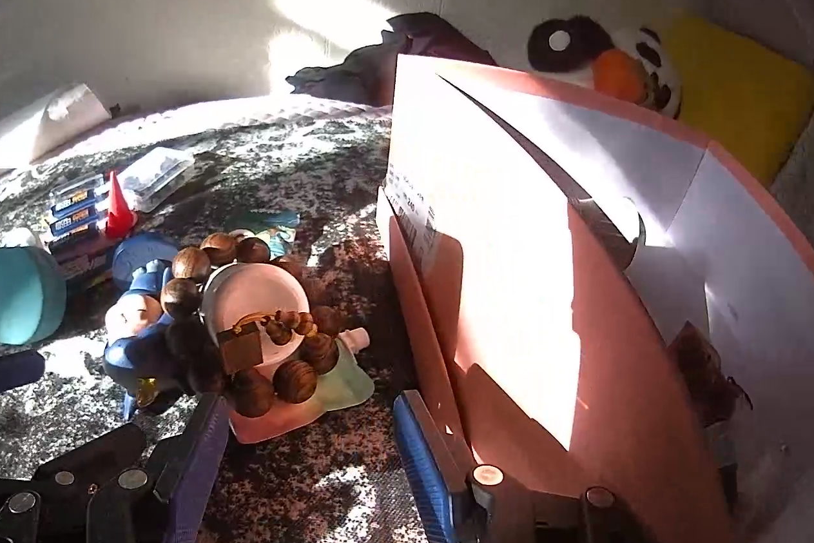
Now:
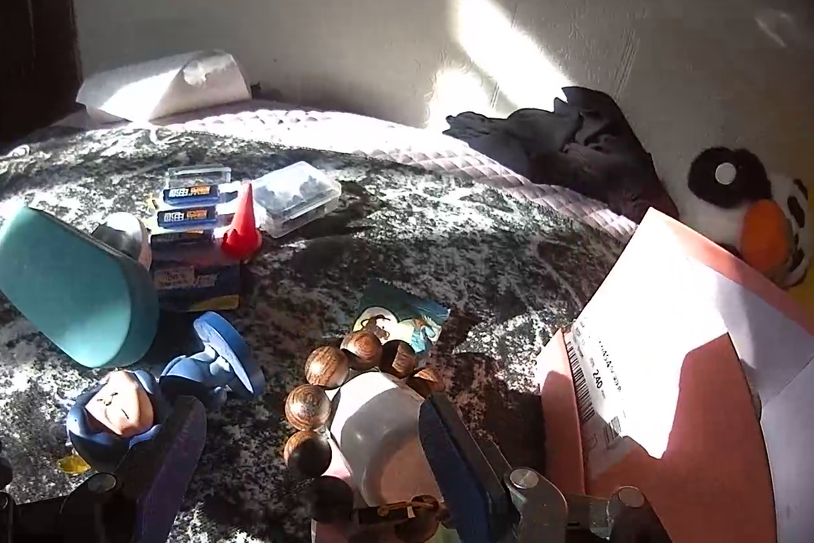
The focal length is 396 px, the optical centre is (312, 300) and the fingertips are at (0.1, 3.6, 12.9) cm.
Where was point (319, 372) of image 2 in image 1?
[183, 268]
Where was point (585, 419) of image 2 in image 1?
[412, 241]
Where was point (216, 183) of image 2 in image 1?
[92, 188]
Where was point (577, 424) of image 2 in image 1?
[405, 249]
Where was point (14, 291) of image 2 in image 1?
out of view
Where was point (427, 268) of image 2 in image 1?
[278, 193]
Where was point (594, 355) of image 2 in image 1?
[404, 189]
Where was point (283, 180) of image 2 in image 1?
[145, 166]
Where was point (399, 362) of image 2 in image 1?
[255, 251]
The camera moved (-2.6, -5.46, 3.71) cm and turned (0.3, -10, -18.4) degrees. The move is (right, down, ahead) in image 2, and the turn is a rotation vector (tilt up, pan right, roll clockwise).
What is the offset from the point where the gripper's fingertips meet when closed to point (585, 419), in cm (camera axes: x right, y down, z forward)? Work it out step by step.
In image 1: (412, 241)
Lens distortion: too large to triangulate
Estimated depth: about 13.9 cm
Right of the camera: about 12.1 cm
Down from the camera: about 5.3 cm
From the fingertips = (right, down, depth) - fingertips = (12.1, 5.3, 13.9) - (0.1, 3.6, 12.9) = (12.0, 1.7, 1.0) cm
Between the fingers? no
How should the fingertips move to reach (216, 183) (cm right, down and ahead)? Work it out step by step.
In image 1: (92, 188)
Lens distortion: too large to triangulate
Estimated depth: about 28.1 cm
Right of the camera: about -7.2 cm
Down from the camera: about -8.7 cm
From the fingertips = (right, down, depth) - fingertips = (-7.2, -8.7, 28.1) - (0.1, 3.6, 12.9) = (-7.3, -12.3, 15.2) cm
Between the fingers? no
